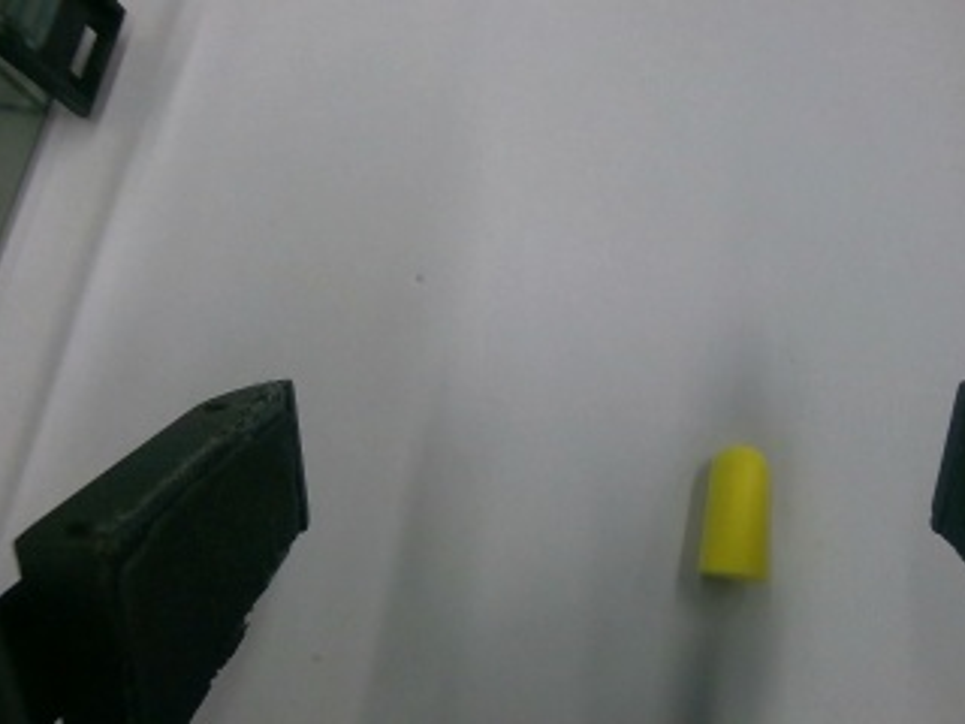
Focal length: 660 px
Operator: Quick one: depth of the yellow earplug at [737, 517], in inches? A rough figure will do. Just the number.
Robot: 5
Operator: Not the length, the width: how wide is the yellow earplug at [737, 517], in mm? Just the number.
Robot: 11
